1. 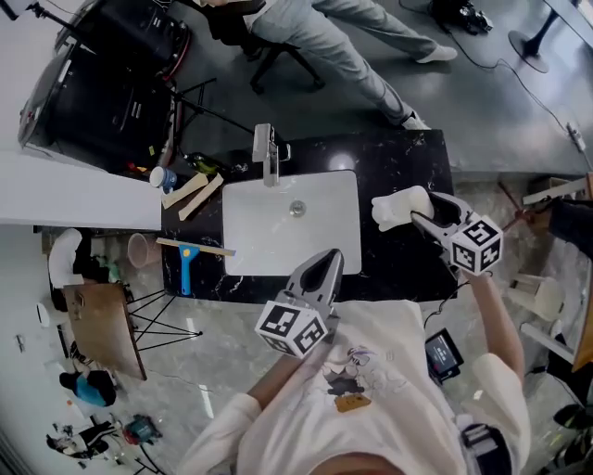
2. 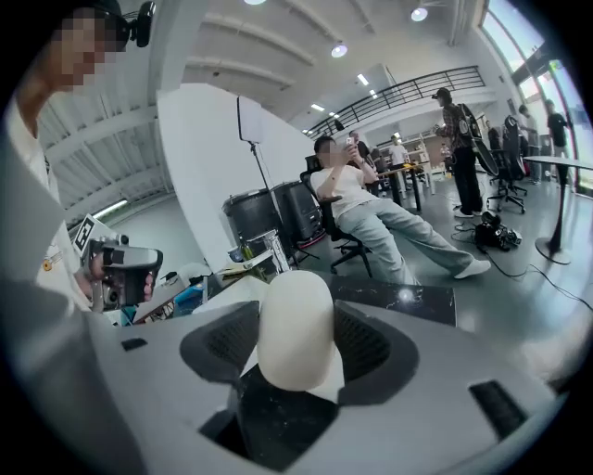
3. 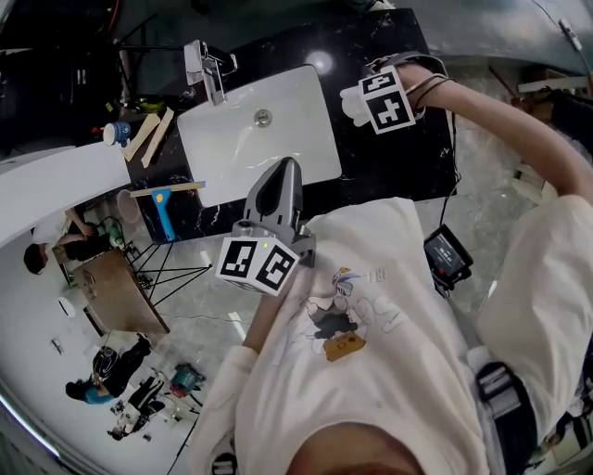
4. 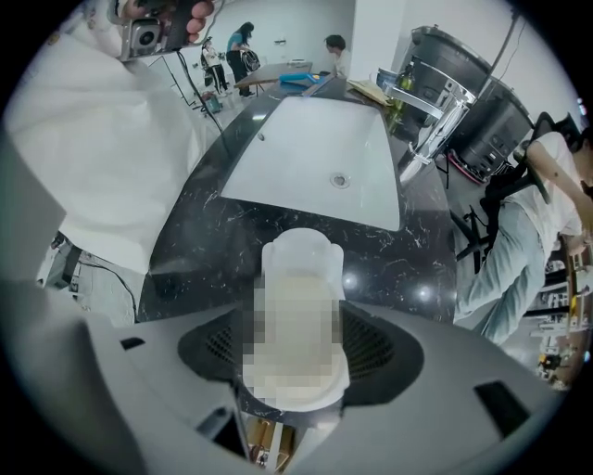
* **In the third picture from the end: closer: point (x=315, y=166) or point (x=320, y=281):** point (x=320, y=281)
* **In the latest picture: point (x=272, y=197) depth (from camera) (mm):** 205
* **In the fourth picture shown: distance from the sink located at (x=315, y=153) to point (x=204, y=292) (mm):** 290
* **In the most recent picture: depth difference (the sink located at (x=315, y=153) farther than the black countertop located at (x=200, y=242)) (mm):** 56
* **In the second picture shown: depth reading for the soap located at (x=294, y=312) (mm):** 85
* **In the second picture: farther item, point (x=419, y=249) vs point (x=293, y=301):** point (x=419, y=249)
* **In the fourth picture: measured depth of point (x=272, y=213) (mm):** 192
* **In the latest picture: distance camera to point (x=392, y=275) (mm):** 155
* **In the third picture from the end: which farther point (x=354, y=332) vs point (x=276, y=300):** point (x=276, y=300)
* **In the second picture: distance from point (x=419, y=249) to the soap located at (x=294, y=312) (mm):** 1169
